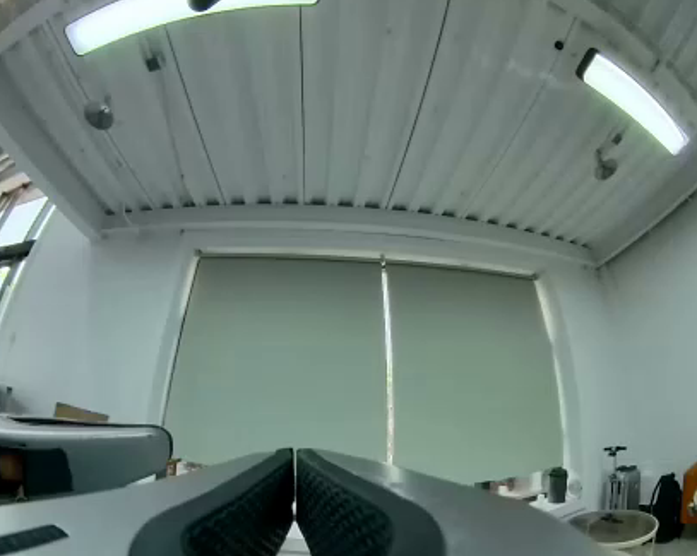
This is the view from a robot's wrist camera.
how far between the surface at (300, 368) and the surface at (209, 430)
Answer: 863 mm
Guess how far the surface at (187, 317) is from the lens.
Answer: 1947 mm
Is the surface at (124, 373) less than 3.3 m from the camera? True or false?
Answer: true
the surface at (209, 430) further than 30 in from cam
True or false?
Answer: true
